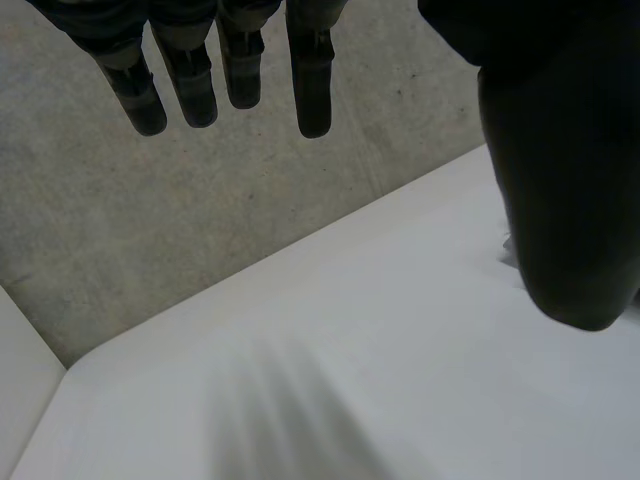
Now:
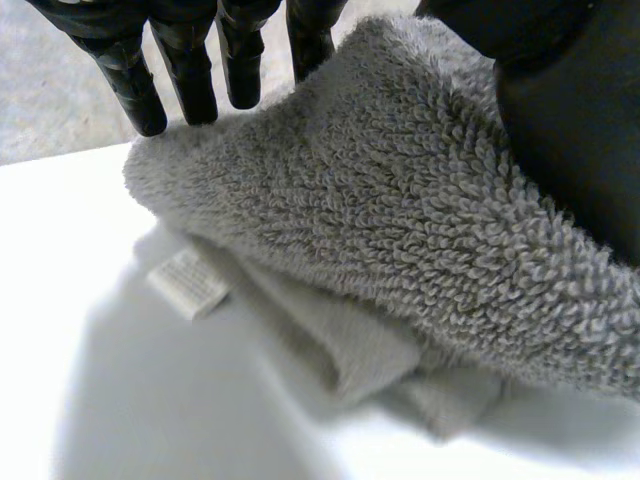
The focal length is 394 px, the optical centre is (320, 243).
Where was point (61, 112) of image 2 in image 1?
[335, 187]
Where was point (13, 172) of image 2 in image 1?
[325, 238]
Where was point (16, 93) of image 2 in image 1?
[310, 182]
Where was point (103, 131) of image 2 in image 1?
[361, 194]
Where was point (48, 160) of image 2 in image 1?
[338, 224]
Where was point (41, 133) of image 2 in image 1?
[325, 206]
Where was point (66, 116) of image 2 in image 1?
[338, 189]
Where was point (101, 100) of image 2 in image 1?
[358, 171]
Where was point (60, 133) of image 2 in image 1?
[336, 203]
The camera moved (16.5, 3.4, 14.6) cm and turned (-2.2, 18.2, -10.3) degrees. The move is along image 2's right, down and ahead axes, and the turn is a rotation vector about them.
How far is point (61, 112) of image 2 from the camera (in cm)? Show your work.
Same point in image 1: (335, 187)
Lens distortion: small
Without the rotation = (335, 187) rotated by (2.2, -18.2, 10.3) degrees = (219, 161)
Shift in x = 219 - 61 = 158 px
Pixels from centre = 219 - 320 = -101 px
Depth = (focal length · move right - pixels from centre · move ahead) / shift = (394 · 16.5 - (-101) · 14.6) / 158 = (6501 - (-1474.6)) / 158 = 7975.6 / 158 = 50.5 cm
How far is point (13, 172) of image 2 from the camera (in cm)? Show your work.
Same point in image 1: (325, 238)
Lens distortion: small
Without the rotation = (325, 238) rotated by (2.2, -18.2, 10.3) degrees = (199, 212)
Shift in x = 199 - 13 = 186 px
Pixels from centre = 199 - 320 = -121 px
Depth = (focal length · move right - pixels from centre · move ahead) / shift = (394 · 16.5 - (-121) · 14.6) / 186 = (6501 - (-1766.6)) / 186 = 8267.6 / 186 = 44.4 cm
